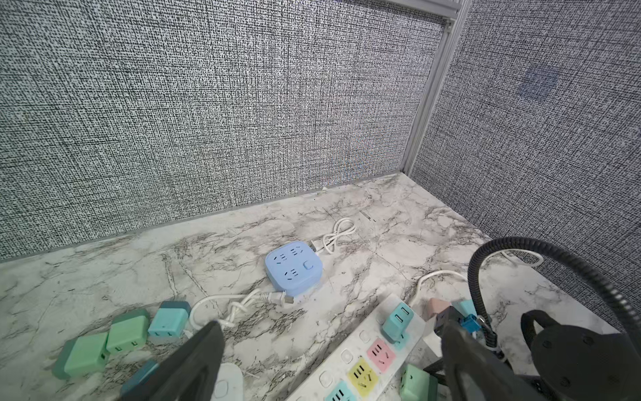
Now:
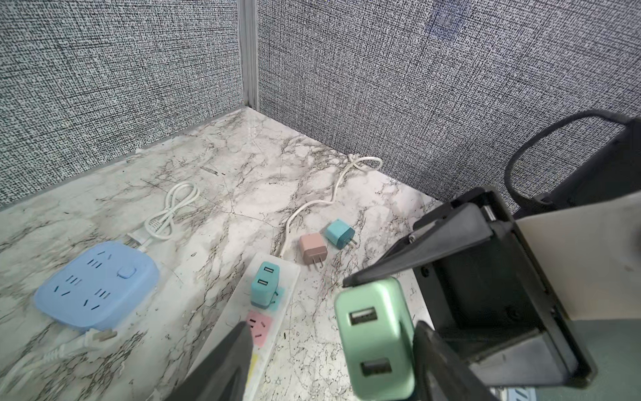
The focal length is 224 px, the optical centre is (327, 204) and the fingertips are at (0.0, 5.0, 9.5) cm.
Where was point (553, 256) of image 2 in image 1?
out of view
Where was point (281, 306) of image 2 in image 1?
[404, 350]
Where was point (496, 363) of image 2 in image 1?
out of view
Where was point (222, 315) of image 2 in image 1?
[357, 329]
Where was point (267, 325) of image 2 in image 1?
[390, 358]
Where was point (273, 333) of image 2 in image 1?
[394, 369]
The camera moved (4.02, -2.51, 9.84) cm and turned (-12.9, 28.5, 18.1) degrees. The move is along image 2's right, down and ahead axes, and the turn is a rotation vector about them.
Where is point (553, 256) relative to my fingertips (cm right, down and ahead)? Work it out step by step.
In image 1: out of view, so can't triangulate
Depth by eye ≈ 11.6 cm
Right of the camera ≈ 11.7 cm
Down from the camera ≈ 2.5 cm
From the fingertips = (right, down, depth) − fingertips = (11.7, 2.5, 11.6) − (0.0, 5.0, 9.5) = (11.7, -2.5, 2.1) cm
Is that point where the fingertips would close? no
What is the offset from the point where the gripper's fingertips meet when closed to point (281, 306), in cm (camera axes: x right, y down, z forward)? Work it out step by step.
In image 1: (404, 350)
Lens distortion: small, but non-square pixels can throw off triangulation
Depth by eye ≈ 30.8 cm
Right of the camera ≈ -6.3 cm
Down from the camera ≈ 13.2 cm
From the fingertips = (right, down, depth) − fingertips = (-6.3, 13.2, 30.8) − (0.0, 5.0, 9.5) = (-6.3, 8.2, 21.3) cm
Is that point where the fingertips would close? no
